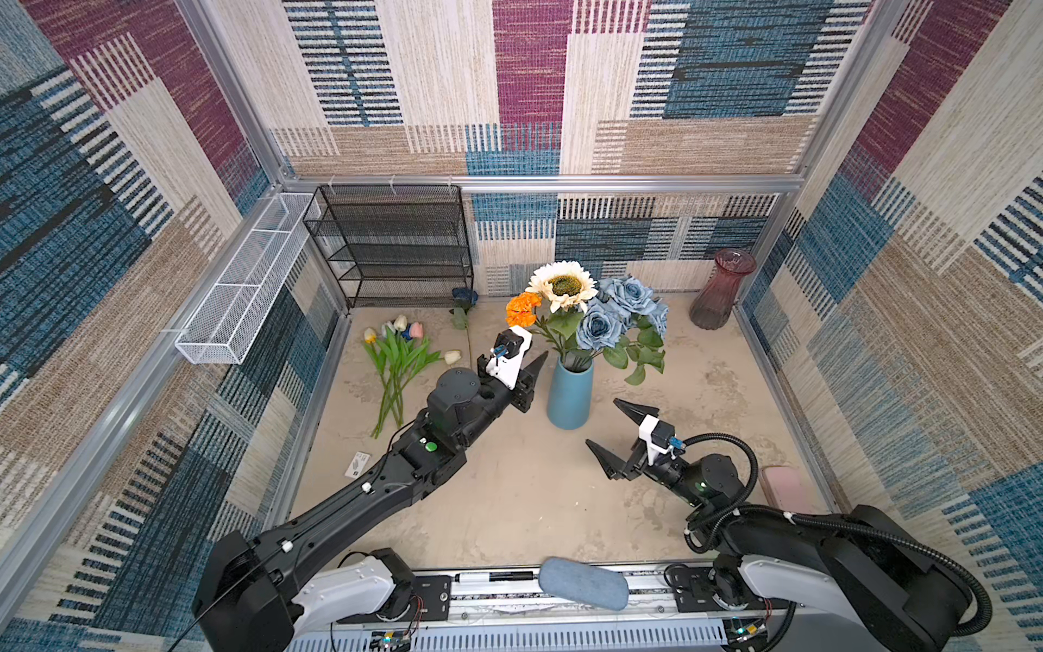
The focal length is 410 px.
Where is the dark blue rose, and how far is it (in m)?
(466, 294), 1.174 m
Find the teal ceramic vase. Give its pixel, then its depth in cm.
(570, 395), 84.3 cm
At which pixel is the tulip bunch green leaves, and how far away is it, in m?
(403, 349), 1.073 m
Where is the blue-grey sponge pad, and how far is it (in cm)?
(560, 578), 74.0 cm
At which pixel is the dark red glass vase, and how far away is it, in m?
(711, 303), 1.105 m
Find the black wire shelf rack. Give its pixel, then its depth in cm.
(387, 245), 113.0 cm
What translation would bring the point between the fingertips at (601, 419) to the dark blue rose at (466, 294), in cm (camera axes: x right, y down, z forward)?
-30.6, -27.1, 43.0
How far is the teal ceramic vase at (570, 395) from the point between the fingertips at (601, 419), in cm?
11.3
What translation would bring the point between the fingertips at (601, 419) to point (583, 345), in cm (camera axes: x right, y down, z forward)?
-3.9, -13.5, -5.2
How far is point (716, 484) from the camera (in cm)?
61.0
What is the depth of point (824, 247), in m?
0.928
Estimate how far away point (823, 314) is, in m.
0.935
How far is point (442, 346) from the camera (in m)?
1.129
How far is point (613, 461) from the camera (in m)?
0.684
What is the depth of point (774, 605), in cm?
73.3
